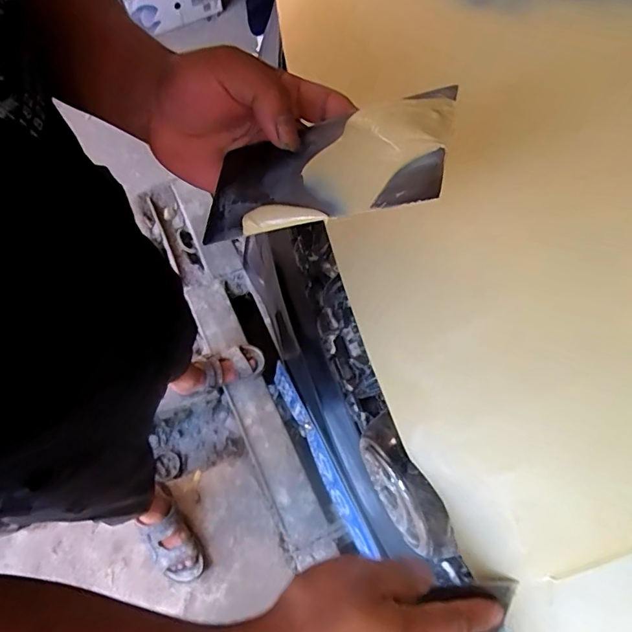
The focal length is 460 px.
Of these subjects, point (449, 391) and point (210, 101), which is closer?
point (210, 101)

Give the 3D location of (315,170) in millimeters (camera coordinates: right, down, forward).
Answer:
(-1, -77, 243)

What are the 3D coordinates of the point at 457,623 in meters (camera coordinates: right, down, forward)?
(0.081, 0.177, 0.264)

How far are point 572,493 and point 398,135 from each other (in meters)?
0.246

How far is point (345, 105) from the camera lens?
0.869 ft

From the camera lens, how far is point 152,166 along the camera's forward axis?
1.525m

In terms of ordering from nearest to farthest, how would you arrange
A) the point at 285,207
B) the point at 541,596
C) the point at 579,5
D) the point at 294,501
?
the point at 285,207 → the point at 541,596 → the point at 579,5 → the point at 294,501

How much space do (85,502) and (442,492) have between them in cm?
45.8

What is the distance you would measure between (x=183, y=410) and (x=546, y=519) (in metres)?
1.263

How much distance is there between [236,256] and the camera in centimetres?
140.5

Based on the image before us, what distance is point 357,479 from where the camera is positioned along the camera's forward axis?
65.5 centimetres

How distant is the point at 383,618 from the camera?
0.803 ft

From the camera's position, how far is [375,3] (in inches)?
16.68

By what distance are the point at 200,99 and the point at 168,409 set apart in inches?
48.03

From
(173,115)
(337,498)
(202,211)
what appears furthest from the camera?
(202,211)

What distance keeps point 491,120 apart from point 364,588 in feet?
1.128

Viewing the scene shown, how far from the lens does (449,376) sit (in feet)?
1.120

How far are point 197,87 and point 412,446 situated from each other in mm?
272

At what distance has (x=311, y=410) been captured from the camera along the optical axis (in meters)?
0.687

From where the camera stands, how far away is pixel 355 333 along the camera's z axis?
47.4 centimetres

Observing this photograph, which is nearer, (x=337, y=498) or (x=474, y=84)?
(x=474, y=84)

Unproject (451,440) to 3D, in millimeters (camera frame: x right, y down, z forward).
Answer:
(96, 89, 326)
